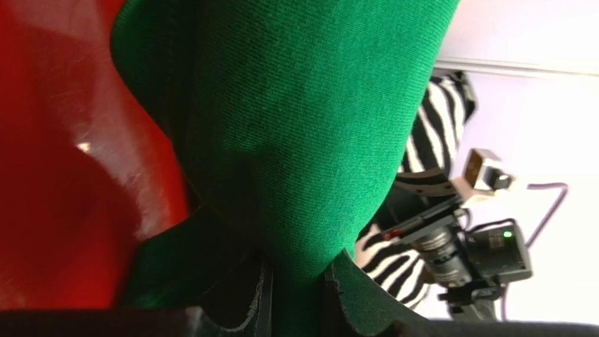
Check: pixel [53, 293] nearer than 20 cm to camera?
yes
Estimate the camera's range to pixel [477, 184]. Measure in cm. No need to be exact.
44 cm
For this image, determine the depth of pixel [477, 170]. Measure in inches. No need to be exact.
17 in
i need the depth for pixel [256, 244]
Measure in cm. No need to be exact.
11 cm
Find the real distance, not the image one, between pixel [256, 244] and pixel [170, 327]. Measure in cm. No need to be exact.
8 cm
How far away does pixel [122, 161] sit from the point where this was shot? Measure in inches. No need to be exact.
6 in
